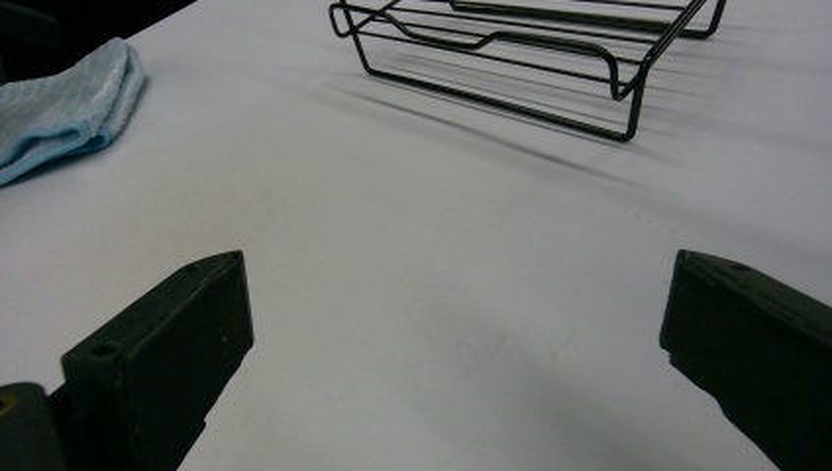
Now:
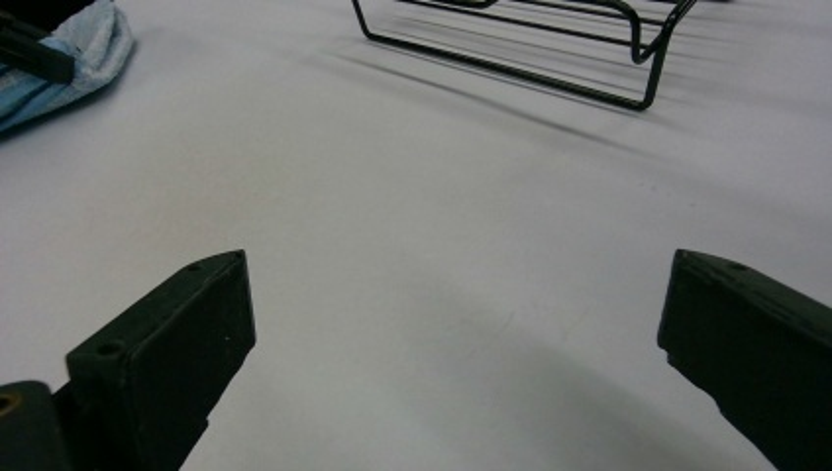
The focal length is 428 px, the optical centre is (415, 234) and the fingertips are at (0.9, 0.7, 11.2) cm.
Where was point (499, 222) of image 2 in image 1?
[493, 248]
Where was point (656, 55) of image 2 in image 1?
[635, 92]
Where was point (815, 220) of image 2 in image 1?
[789, 245]
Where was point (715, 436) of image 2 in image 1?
[691, 453]
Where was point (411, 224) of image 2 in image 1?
[409, 250]
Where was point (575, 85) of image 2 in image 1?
[564, 118]
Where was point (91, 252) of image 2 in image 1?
[105, 279]
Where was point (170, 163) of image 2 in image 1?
[180, 193]
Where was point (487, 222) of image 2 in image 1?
[482, 248]
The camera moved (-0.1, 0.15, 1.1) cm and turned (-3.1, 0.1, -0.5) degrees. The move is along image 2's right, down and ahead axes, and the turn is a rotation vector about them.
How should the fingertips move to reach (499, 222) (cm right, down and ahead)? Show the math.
In image 1: (493, 248)
Lens distortion: small
With the camera's turn undone = (493, 248) rotated by (3.1, -0.1, 0.5) degrees = (492, 226)
Shift in x = 492 − 499 = -7 px, too small to triangulate
Estimated depth ≈ 17.8 cm
Right of the camera = (x − centre x) × depth ÷ focal length = (499 − 415) × 17.8 ÷ 428 = 3.5 cm
Down from the camera = (y − centre y) × depth ÷ focal length = (222 − 234) × 17.8 ÷ 428 = -0.5 cm
Offset = (right, down, depth) − fingertips = (3.5, -0.5, 17.8) − (0.9, 0.7, 11.2) = (2.6, -1.2, 6.6) cm
Between the fingers? no
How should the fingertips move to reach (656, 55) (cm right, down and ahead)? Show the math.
In image 1: (635, 92)
Lens distortion: small
With the camera's turn undone = (635, 92) rotated by (3.1, -0.1, 0.5) degrees = (640, 68)
Shift in x = 640 − 656 = -16 px
Pixels from centre = 640 − 415 = 225 px
Depth = (focal length × move right − pixels from centre × move ahead) ÷ shift = (428 × (-0.1) − 225 × 1.1) ÷ (-16) = (-42.8 − 247.5) ÷ (-16) = -290.3 ÷ (-16) = 18.1 cm
Right of the camera ≈ 10.3 cm
Down from the camera ≈ -7.7 cm
Offset = (right, down, depth) − fingertips = (10.3, -7.7, 18.1) − (0.9, 0.7, 11.2) = (9.4, -8.4, 6.9) cm
Between the fingers? no
